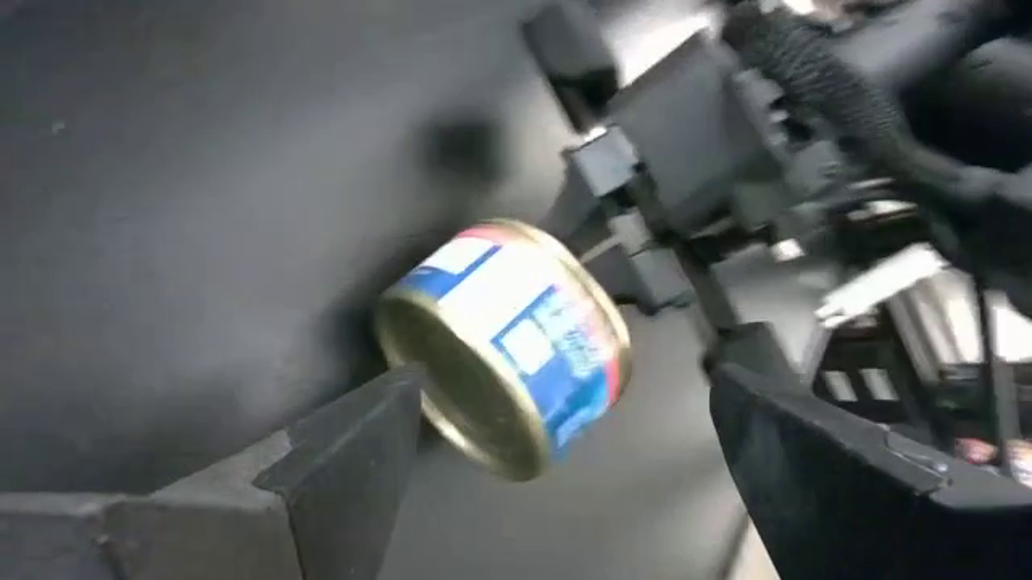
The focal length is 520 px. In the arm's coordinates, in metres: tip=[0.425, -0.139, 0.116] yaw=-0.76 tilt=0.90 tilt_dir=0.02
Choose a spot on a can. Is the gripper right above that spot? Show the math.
Can: at (500, 313)
Where the gripper would land: (344, 400)
Error right in the picture ≈ 0.012 m
Error up in the picture ≈ 0.022 m
Picture right, in the arm's axes = (cos(yaw), sin(yaw)) = (cos(-0.76), sin(-0.76)) = (0.725, -0.689)
Picture up, in the arm's axes = (-sin(yaw), cos(yaw)) = (0.689, 0.725)
Move = error right * picture right + error up * picture up = 0.012 * (0.725, -0.689) + 0.022 * (0.689, 0.725) = (0.024, 0.008) m
New position = tip + move = (0.425, -0.139) + (0.024, 0.008) = (0.449, -0.131) m
Length of the move = sqrt(0.024^2 + 0.008^2) = 0.025 m
Lined up (within 0.02 m)? 0.025 >= 0.02, so no
